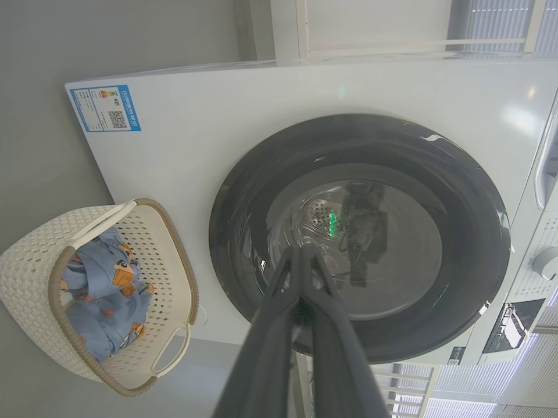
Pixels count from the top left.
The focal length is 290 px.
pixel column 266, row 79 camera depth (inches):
14.1
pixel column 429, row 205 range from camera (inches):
15.5
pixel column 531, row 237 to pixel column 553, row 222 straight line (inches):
1.4
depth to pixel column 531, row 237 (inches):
15.0
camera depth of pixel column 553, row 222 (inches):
14.3
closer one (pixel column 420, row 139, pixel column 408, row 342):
pixel column 420, row 139
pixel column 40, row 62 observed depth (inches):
16.6
